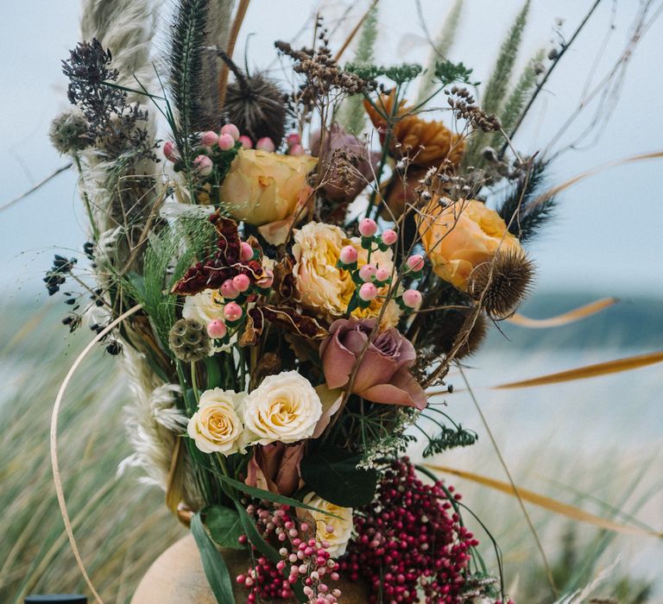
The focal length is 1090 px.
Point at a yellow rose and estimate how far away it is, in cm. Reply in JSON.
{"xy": [331, 278], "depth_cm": 73.4}
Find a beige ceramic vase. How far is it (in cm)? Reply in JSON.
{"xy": [193, 581], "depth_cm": 77.2}
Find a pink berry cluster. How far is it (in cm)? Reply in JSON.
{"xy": [410, 542], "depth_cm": 78.8}
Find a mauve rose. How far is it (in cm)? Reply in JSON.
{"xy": [374, 364], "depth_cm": 71.9}
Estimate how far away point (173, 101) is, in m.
0.739
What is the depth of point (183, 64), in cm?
73.0
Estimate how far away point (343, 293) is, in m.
0.743
